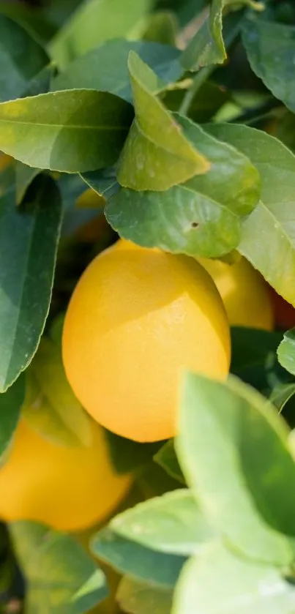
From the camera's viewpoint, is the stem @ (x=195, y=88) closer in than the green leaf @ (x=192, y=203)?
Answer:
No.
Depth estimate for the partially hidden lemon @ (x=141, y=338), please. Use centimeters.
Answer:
About 40.1 centimeters.
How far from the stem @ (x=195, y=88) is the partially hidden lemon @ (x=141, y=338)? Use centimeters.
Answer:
It comes to 11.3 centimeters.
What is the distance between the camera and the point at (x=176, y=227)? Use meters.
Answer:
The depth is 0.374 meters.
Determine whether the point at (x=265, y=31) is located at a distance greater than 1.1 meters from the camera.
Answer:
No.
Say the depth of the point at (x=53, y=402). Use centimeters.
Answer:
46.8 centimeters from the camera.
